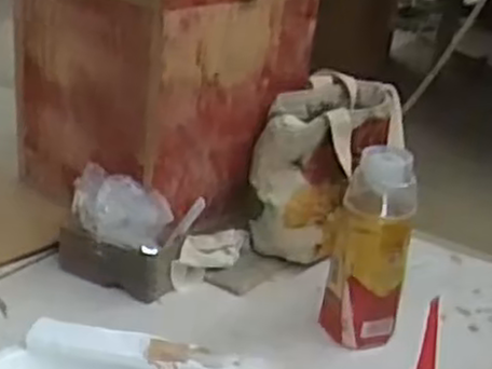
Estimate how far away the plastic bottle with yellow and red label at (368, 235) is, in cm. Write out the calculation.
Endpoints: (387, 146), (352, 350)
Physical size ≈ 19.2 cm
Size in the image = √((387 - 352)² + (350 - 146)²) = 207 px
Focal length ≈ 800 px
Distance = focal length · physical size / size in the image = 800 · 19.2 / 207 = 74.2 cm
